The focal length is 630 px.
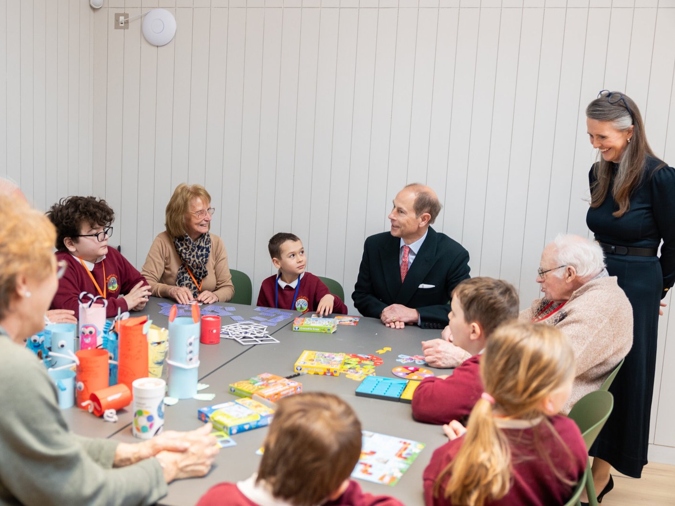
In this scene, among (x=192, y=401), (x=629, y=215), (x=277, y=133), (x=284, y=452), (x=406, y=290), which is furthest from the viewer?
(x=277, y=133)

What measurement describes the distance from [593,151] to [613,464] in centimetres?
192

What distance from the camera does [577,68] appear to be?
13.3 feet

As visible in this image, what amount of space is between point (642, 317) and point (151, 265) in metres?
2.75

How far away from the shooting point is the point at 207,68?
4.56 meters

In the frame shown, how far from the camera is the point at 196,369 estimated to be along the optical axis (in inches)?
82.1

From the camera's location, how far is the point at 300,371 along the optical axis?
2413 millimetres

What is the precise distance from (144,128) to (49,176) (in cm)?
78

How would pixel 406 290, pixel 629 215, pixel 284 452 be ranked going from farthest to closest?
pixel 406 290 → pixel 629 215 → pixel 284 452

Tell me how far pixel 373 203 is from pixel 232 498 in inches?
129

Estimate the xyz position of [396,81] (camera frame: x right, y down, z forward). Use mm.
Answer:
(400, -1160, 4293)

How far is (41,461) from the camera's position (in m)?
1.24

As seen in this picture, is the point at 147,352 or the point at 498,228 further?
the point at 498,228

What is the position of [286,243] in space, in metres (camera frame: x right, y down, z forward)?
(-0.30, -0.05, 3.68)

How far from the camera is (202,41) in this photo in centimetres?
454

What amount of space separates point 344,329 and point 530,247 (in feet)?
5.67

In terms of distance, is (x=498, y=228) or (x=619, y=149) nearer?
(x=619, y=149)

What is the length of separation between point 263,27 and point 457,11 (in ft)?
4.37

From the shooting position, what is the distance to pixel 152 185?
4.74 meters

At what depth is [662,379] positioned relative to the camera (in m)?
4.13

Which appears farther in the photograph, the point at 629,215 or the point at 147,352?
the point at 629,215

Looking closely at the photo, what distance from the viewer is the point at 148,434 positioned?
1.77 meters

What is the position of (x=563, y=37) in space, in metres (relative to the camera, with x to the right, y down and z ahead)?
(1.43, -1.36, 4.05)
